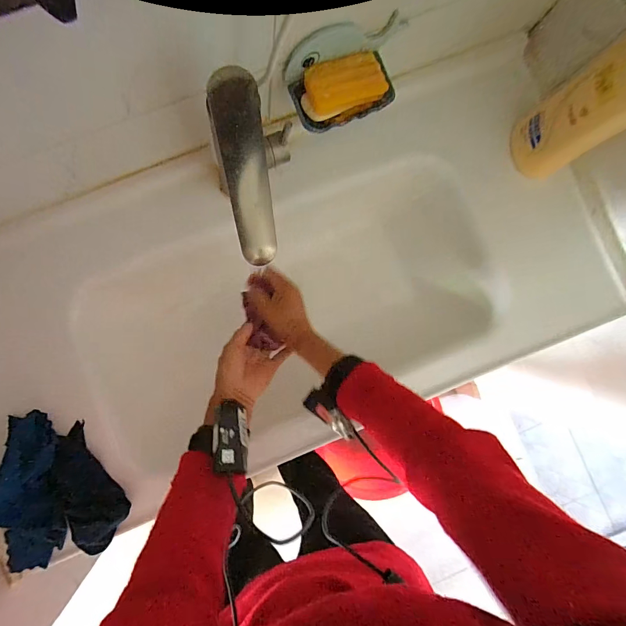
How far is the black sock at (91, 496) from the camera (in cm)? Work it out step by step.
Edge pixels: (58, 435), (116, 532)
Physical span: about 15.6 cm
Apparent span = sqrt((116 - 58)^2 + (532 - 435)^2) = 113 px
Focal length: about 360 px
Distance from the camera = focal length * physical span / apparent span = 360 * 15.6 / 113 = 49.7 cm
